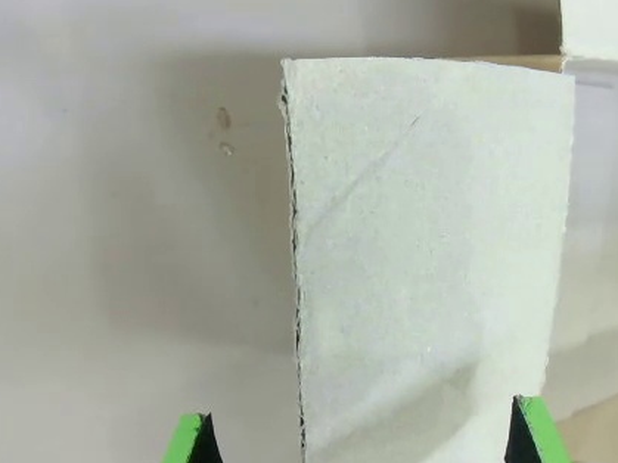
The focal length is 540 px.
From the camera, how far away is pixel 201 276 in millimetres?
254

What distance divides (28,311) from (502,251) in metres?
0.21

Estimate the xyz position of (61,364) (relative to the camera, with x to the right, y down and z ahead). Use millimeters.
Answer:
(-126, 66, 245)

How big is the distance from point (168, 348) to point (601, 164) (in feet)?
0.91

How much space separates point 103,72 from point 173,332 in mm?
129

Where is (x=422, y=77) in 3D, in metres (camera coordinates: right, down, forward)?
(0.030, -0.041, 0.136)

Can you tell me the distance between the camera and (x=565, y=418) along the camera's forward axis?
350 millimetres

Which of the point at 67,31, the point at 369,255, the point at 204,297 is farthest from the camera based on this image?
the point at 204,297

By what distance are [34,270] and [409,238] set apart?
18.0 cm

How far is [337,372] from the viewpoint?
14.8 centimetres

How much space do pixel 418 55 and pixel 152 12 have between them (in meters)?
0.13

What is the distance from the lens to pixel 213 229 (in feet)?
0.82

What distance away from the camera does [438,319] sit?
0.15m

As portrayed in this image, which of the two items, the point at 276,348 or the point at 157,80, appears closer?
the point at 157,80

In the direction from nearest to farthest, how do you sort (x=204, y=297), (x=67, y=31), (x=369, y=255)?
(x=369, y=255), (x=67, y=31), (x=204, y=297)

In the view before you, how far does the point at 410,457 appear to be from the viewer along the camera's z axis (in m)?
0.17

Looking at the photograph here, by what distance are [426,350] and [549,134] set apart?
78mm

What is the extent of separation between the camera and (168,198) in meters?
0.24

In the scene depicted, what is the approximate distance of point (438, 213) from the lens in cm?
14.6

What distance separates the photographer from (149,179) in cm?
23.6

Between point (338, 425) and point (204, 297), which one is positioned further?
point (204, 297)

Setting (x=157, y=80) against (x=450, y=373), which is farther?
(x=157, y=80)

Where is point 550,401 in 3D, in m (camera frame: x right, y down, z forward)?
(0.170, 0.118, 0.336)
